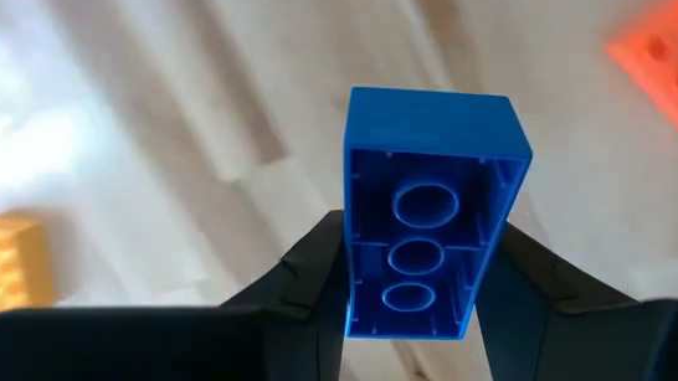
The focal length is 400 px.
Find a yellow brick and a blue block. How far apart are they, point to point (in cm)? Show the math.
Yellow brick: at (13, 269), depth: about 24.5 cm
Blue block: at (437, 147), depth: about 6.6 cm
Offset in the image plane: about 24.2 cm
Depth offset = 24.5 - 6.6 = 17.9 cm
Total distance = sqrt(offset in the image plane^2 + depth offset^2) = sqrt(24.2^2 + 17.9^2) = 30.1 cm
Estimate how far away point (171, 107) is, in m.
0.214
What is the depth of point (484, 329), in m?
0.089
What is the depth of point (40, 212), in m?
0.252
